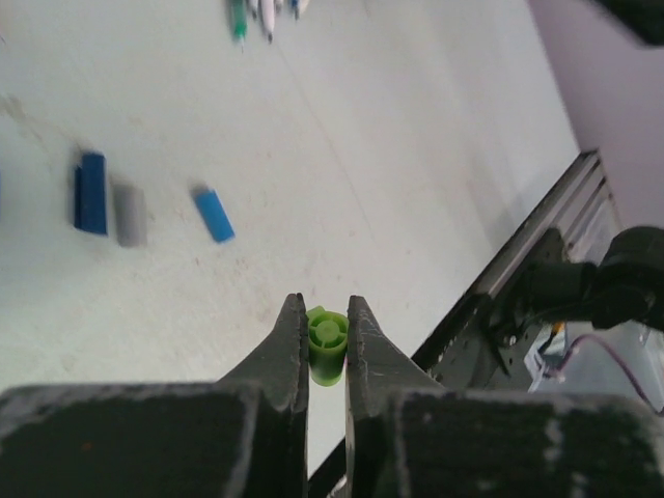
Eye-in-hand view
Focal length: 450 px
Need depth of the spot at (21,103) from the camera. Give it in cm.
Its depth is about 21.2 cm.
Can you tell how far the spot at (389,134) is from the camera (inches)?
Close to 14.8 in.
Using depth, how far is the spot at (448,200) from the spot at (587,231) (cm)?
~30.3 cm
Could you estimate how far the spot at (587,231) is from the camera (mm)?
It's roughly 603 mm from the lens.
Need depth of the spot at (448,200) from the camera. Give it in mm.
It's about 420 mm away.
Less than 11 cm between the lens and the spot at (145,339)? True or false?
False
